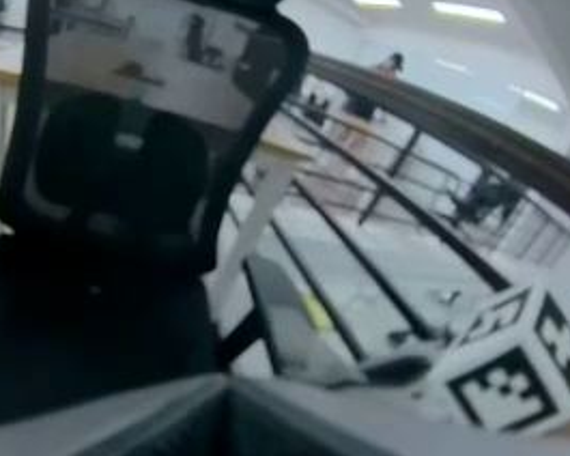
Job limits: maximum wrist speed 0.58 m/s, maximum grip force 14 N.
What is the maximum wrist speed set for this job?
0.58 m/s
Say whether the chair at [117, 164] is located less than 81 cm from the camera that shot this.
Yes.
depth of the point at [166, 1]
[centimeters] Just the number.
45.4
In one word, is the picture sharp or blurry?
Blurry
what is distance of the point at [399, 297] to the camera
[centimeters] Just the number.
69.7
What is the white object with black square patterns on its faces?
A cube with fiducial markers
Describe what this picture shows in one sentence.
A tilted indoor view shows a black mesh-backed office chair beside a dark railing, with a black-and-white marker cube at the lower right and a person in the background.
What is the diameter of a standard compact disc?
A standard compact disc is 12 centimetres across.
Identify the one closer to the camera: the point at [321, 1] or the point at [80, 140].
point at [80, 140]
